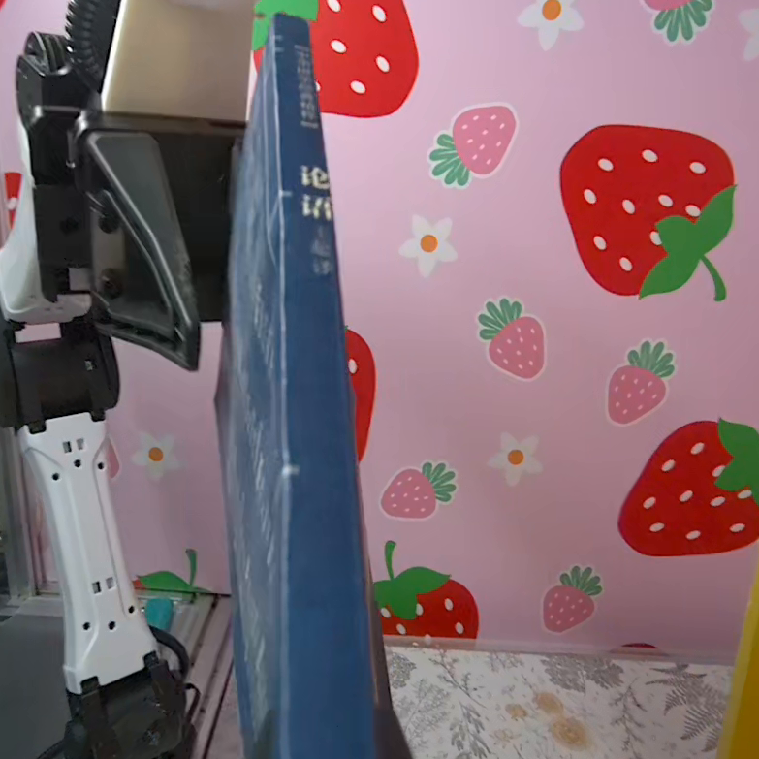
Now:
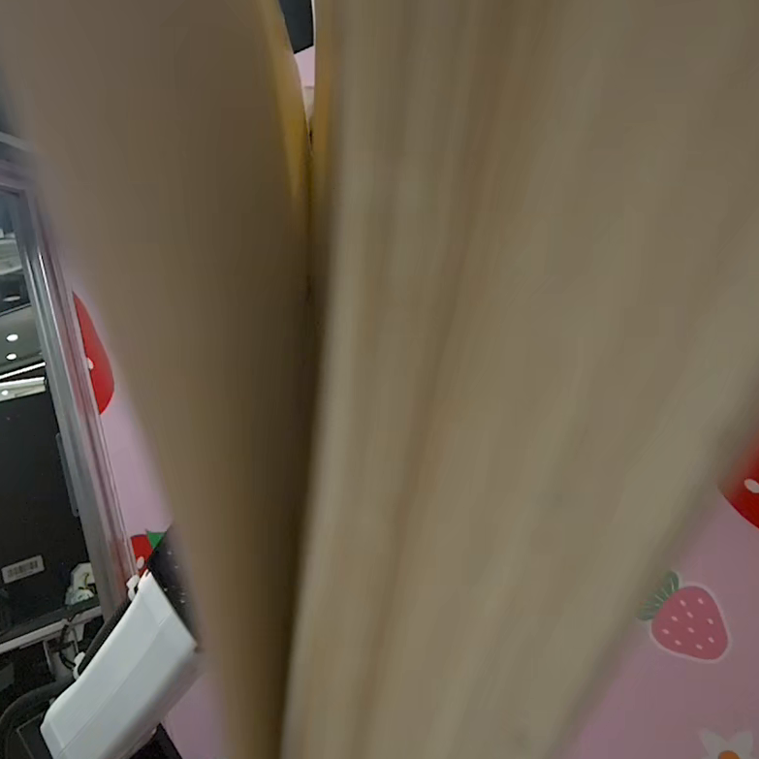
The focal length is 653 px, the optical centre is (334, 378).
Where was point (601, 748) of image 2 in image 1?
[423, 438]
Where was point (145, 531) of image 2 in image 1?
[22, 172]
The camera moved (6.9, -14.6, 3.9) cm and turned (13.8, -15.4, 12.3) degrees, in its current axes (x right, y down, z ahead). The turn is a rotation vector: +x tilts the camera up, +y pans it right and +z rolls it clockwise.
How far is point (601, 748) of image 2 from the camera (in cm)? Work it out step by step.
Same point in image 1: (423, 438)
Lens distortion: small, but non-square pixels can throw off triangulation
Depth by eye: about 64.4 cm
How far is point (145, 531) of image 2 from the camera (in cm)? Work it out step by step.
Same point in image 1: (22, 172)
Lens distortion: small, but non-square pixels can throw off triangulation
Depth by eye: about 79.4 cm
